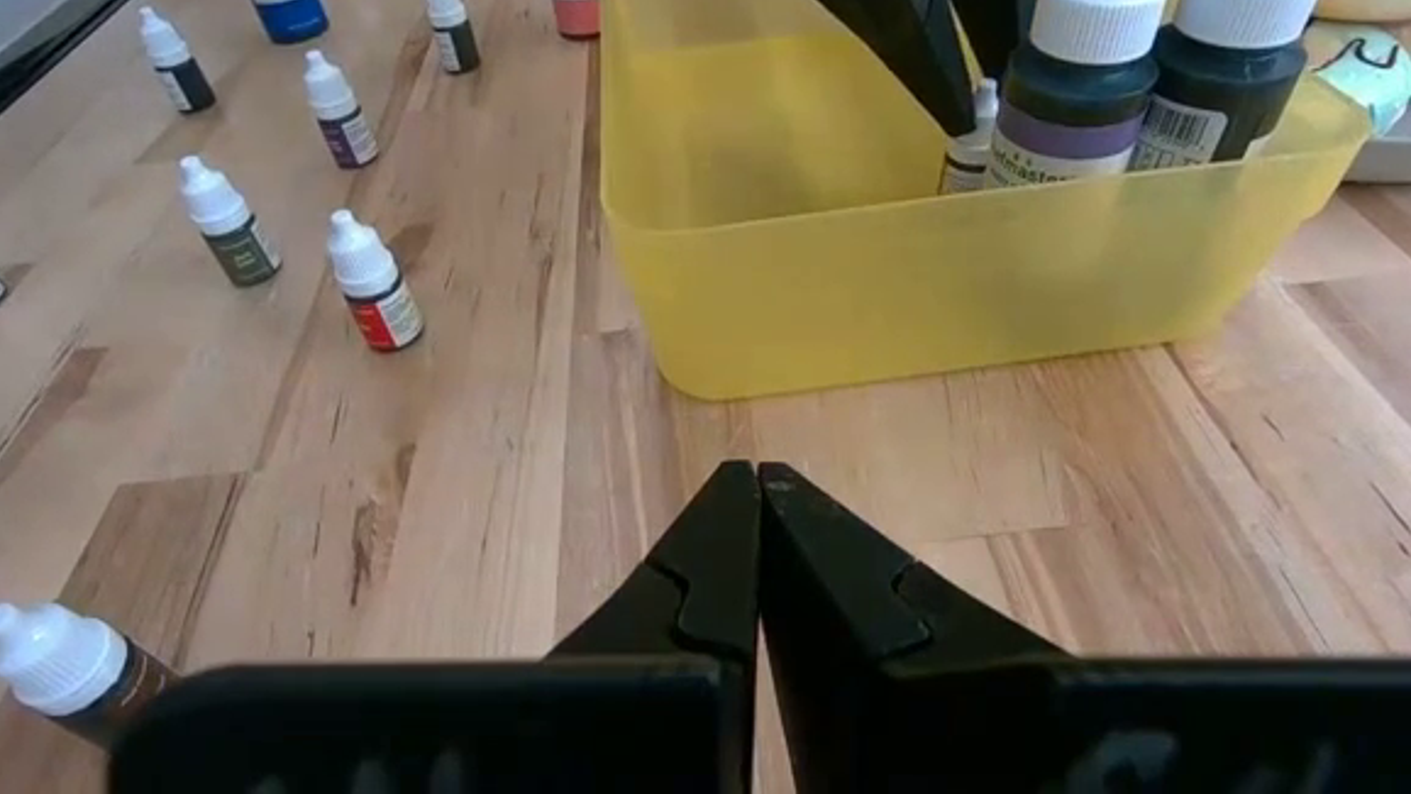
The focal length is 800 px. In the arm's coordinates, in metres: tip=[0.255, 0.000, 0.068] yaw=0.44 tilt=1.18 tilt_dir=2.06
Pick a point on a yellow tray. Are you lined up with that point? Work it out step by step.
Yellow tray: at (816, 277)
Where the gripper would land if lowered vertically: (775, 734)
Error right in the picture ≈ 0.019 m
Error up in the picture ≈ 0.084 m
Picture right, in the arm's axes = (cos(yaw), sin(yaw)) = (cos(0.44), sin(0.44)) = (0.905, 0.426)
Picture up, in the arm's axes = (-sin(yaw), cos(yaw)) = (-0.426, 0.905)
Move = error right × picture right + error up × picture up = 0.019 × (0.905, 0.426) + 0.084 × (-0.426, 0.905) = (-0.019, 0.084) m
New position = tip + move = (0.255, 0.000) + (-0.019, 0.084) = (0.236, 0.084) m
Length of the move = √((-0.019)² + 0.084²) = 0.086 m
Lined up (within 0.02 m)? 0.086 ≥ 0.02, so no
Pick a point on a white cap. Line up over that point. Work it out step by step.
White cap: at (52, 648)
Where the gripper would land if lowered vertically: (775, 734)
Error right in the picture ≈ -0.137 m
Error up in the picture ≈ 0.004 m
Picture right, in the arm's axes = (cos(yaw), sin(yaw)) = (cos(0.44), sin(0.44)) = (0.905, 0.426)
Picture up, in the arm's axes = (-sin(yaw), cos(yaw)) = (-0.426, 0.905)
Move = error right × picture right + error up × picture up = -0.137 × (0.905, 0.426) + 0.004 × (-0.426, 0.905) = (-0.126, -0.055) m
New position = tip + move = (0.255, 0.000) + (-0.126, -0.055) = (0.129, -0.055) m
Length of the move = √((-0.126)² + (-0.055)²) = 0.137 m
Lined up before the move (within 0.02 m)? 0.137 ≥ 0.02, so no
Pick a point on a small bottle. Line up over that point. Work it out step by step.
Small bottle: at (384, 306)
Where the gripper would land if lowered vertically: (775, 734)
Error right in the picture ≈ -0.111 m
Error up in the picture ≈ 0.124 m
Picture right, in the arm's axes = (cos(yaw), sin(yaw)) = (cos(0.44), sin(0.44)) = (0.905, 0.426)
Picture up, in the arm's axes = (-sin(yaw), cos(yaw)) = (-0.426, 0.905)
Move = error right × picture right + error up × picture up = -0.111 × (0.905, 0.426) + 0.124 × (-0.426, 0.905) = (-0.153, 0.065) m
New position = tip + move = (0.255, 0.000) + (-0.153, 0.065) = (0.102, 0.065) m
Length of the move = √((-0.153)² + 0.065²) = 0.166 m
Lined up before the move (within 0.02 m)? 0.166 ≥ 0.02, so no
